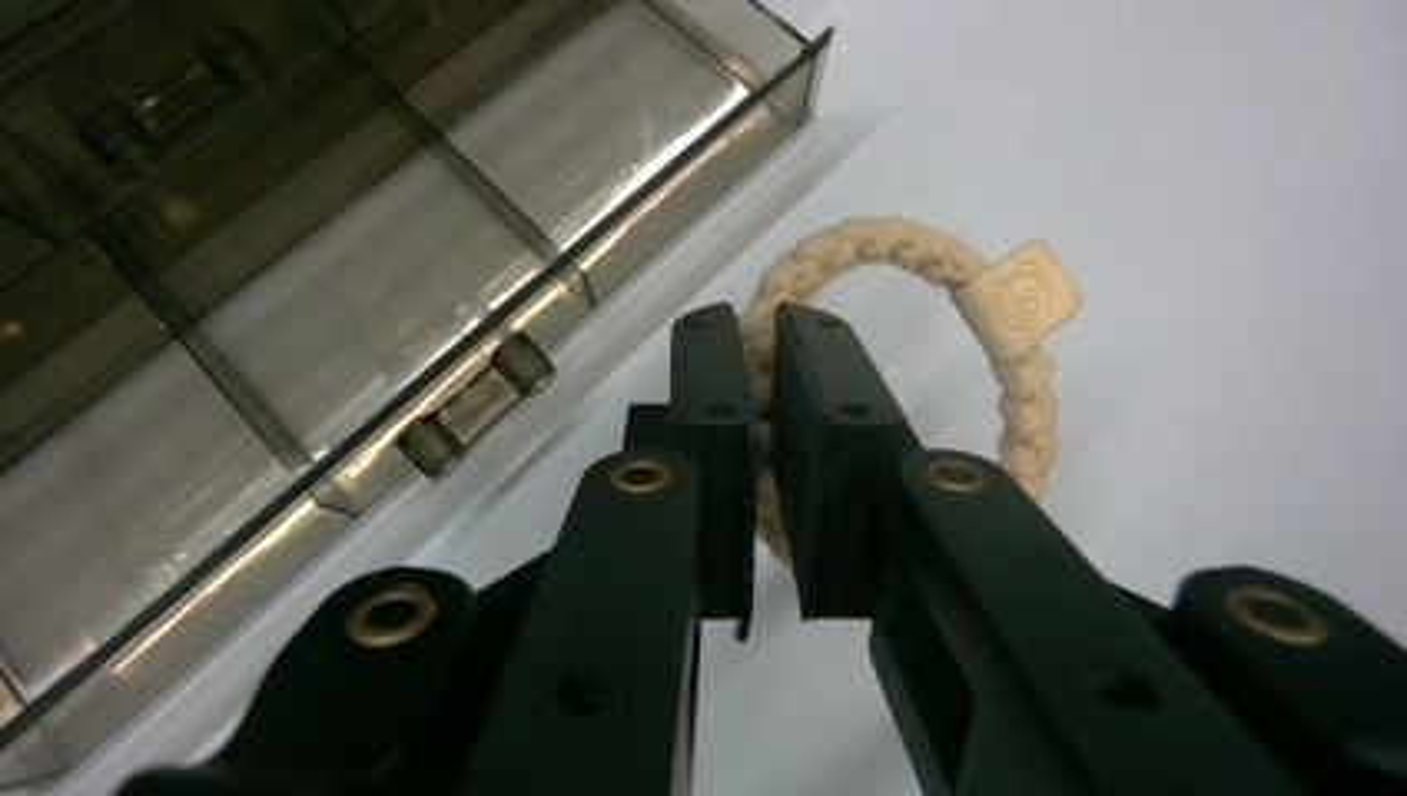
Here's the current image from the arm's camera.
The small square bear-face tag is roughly 16 mm across.
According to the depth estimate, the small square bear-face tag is 105 mm from the camera.
